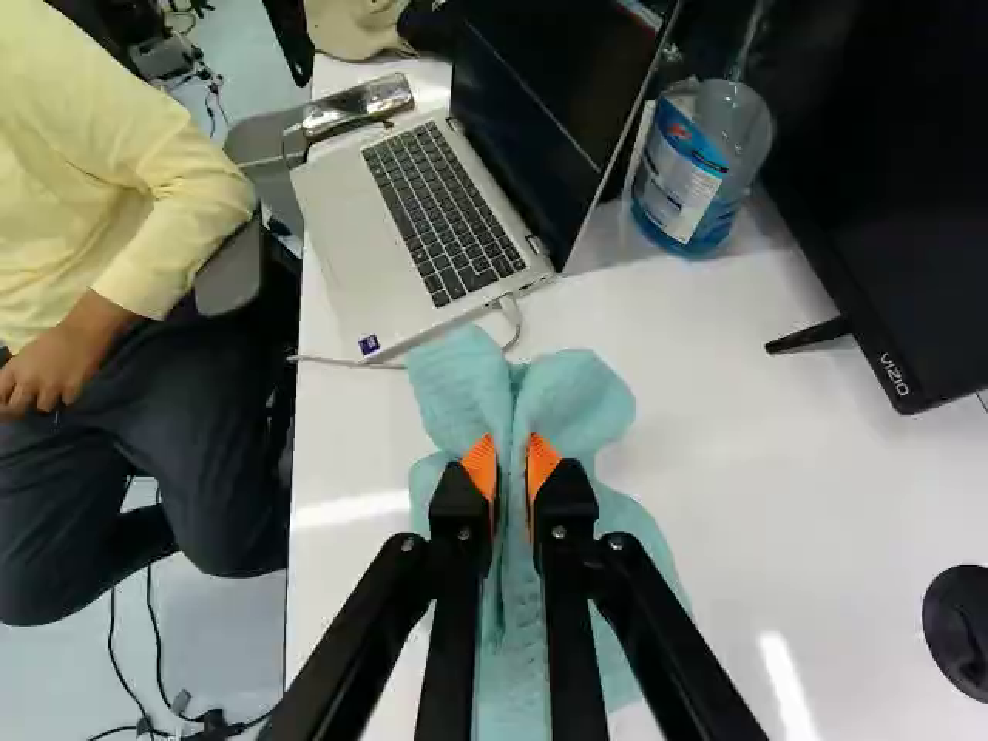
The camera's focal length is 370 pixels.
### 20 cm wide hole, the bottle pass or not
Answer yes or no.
yes

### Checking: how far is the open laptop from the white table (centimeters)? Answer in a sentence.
The Euclidean distance from the open laptop to the white table measures 49.1 cm.

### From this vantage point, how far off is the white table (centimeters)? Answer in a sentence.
The range from the camera to the white table is 28.5 cm.

